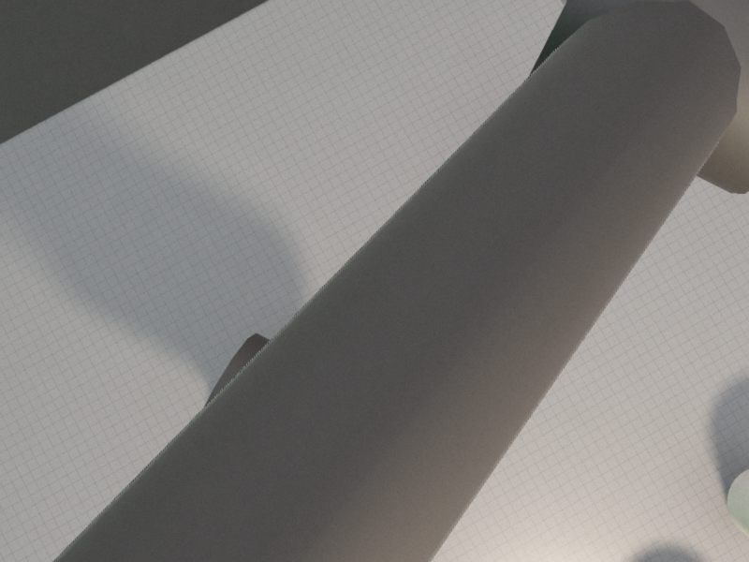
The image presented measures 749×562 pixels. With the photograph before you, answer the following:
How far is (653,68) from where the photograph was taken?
311 mm

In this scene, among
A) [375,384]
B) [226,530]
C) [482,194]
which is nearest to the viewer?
[226,530]

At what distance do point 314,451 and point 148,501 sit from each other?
0.039 metres

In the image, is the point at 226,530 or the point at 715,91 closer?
the point at 226,530

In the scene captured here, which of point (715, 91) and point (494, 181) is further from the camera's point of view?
point (715, 91)

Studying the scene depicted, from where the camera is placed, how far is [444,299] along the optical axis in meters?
0.240

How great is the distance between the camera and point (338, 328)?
233 mm

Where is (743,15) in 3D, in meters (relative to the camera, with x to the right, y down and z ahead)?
(0.136, -0.098, 0.335)

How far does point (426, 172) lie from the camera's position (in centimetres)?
73.2

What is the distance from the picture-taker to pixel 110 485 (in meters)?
0.709

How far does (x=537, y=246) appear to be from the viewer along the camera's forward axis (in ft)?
0.846

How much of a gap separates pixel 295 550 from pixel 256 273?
1.765 feet

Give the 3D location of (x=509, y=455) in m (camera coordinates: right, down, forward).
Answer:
(0.105, 0.136, 0.709)

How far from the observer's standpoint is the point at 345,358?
0.742 ft

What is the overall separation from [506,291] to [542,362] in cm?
2.4

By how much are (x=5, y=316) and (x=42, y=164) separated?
0.125 m

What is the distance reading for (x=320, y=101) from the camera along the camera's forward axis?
29.09 inches

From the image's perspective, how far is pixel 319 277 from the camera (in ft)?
2.377

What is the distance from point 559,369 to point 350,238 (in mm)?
470

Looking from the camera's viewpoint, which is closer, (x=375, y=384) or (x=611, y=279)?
(x=375, y=384)

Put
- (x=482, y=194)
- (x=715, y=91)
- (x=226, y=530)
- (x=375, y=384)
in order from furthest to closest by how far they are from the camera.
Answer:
(x=715, y=91)
(x=482, y=194)
(x=375, y=384)
(x=226, y=530)

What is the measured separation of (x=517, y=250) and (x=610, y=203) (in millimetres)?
43

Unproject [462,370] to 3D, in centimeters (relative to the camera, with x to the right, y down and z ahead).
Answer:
(2.2, 2.3, 23.2)
